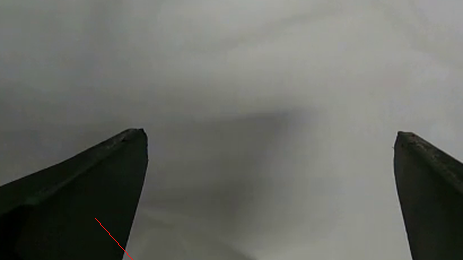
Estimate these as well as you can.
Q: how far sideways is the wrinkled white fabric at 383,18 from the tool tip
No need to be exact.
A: 55 millimetres right.
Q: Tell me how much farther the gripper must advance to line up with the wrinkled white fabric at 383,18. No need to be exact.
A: 88 millimetres.
